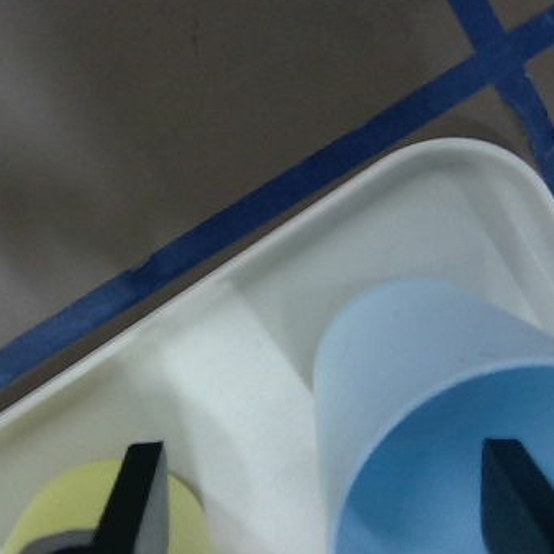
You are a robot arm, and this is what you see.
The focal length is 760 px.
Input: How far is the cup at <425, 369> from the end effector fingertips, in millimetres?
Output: around 33 mm
